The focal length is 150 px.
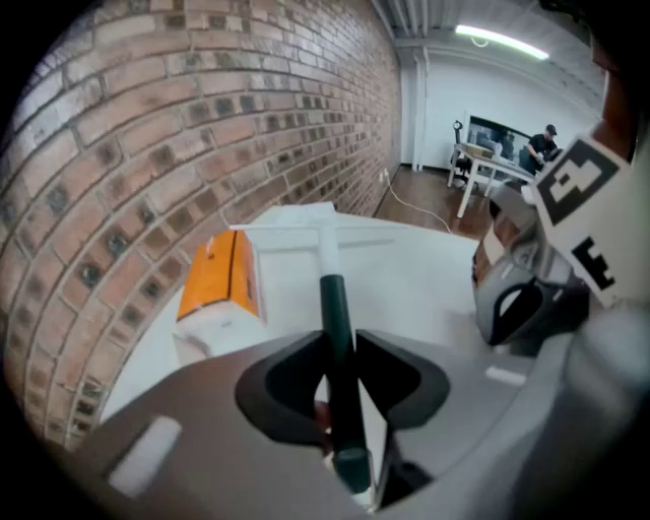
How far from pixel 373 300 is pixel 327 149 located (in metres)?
0.691

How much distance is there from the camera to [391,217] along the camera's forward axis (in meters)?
1.504

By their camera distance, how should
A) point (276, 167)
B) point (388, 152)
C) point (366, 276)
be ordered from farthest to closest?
1. point (388, 152)
2. point (276, 167)
3. point (366, 276)

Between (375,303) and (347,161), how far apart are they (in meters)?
0.879

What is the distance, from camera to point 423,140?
2.270m

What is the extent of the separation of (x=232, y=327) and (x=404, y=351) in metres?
0.196

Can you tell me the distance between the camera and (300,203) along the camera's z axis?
53.7 centimetres

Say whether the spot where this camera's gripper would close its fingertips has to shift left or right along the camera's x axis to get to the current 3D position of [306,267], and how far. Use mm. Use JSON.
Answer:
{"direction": "left", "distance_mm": 43}

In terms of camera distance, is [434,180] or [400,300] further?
[434,180]

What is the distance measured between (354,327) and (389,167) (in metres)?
2.330

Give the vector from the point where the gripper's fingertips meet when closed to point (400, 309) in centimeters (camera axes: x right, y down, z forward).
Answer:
(6.6, 0.0, 3.8)

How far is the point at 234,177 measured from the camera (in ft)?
0.984

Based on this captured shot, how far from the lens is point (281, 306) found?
179 mm

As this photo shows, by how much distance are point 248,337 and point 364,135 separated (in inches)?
51.41

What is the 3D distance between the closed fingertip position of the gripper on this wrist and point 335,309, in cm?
1.5

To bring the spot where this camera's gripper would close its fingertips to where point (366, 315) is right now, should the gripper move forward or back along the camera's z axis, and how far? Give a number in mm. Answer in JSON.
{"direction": "forward", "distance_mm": 42}

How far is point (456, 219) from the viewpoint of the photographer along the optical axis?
53.74 inches

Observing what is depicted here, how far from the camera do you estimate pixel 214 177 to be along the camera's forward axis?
10.26 inches

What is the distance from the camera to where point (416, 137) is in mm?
2285

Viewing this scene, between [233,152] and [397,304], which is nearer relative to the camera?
[397,304]

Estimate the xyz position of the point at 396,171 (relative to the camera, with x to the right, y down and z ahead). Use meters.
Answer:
(1.215, -1.603, 2.467)

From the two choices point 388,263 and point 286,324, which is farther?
point 388,263

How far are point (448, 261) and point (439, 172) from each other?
3525 millimetres

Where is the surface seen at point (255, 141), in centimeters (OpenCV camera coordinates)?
(-19.3, -30.1, 31.5)

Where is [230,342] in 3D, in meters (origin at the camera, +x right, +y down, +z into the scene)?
(-0.121, 0.102, 0.151)

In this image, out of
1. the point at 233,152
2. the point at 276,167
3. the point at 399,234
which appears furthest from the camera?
the point at 276,167

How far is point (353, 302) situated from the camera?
0.543 feet
